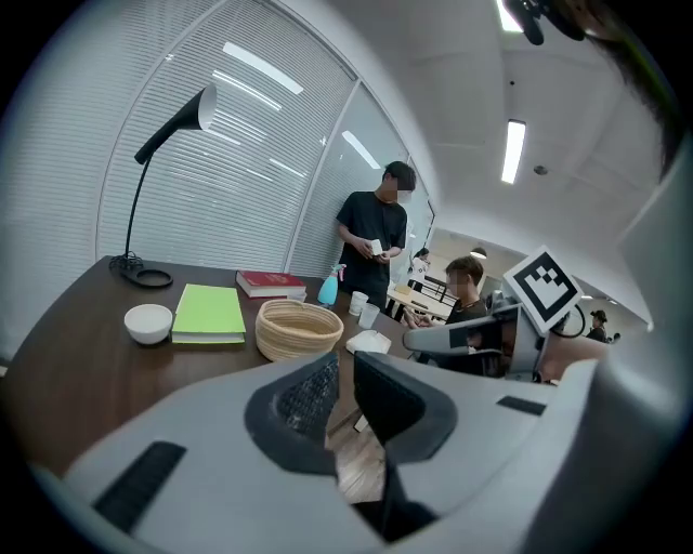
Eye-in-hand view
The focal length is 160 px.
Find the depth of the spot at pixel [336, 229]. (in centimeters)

129.9 centimeters

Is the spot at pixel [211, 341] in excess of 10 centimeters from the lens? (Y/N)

Y

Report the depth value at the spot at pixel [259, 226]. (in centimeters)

84.7 centimeters

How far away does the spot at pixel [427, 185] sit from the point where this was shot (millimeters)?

2452 millimeters

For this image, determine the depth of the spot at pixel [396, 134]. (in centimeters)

141.8 centimeters

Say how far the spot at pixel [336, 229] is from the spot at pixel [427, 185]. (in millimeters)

2212 millimeters

